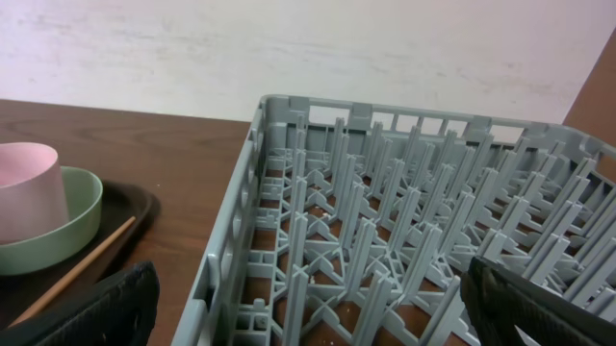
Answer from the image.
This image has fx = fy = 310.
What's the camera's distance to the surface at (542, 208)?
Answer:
Approx. 42.1 cm
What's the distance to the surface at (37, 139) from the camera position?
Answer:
Approx. 46.8 cm
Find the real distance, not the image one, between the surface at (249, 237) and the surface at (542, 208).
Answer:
Approx. 39.5 cm
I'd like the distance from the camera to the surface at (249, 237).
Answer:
Approx. 30.4 cm
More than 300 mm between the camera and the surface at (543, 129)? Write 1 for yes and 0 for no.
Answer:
1
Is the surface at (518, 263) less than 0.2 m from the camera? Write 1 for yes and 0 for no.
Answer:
0
